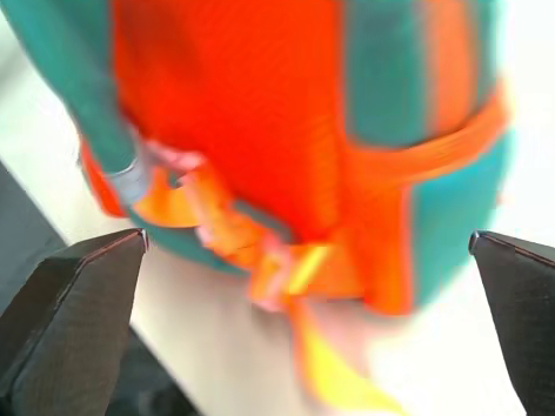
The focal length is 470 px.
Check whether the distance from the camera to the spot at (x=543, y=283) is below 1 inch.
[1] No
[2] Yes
1
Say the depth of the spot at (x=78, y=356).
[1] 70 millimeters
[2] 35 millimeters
1
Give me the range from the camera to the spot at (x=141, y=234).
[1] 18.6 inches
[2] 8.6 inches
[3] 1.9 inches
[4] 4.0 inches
4
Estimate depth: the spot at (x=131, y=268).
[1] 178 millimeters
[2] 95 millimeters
2
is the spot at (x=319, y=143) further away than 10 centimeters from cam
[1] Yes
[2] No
1
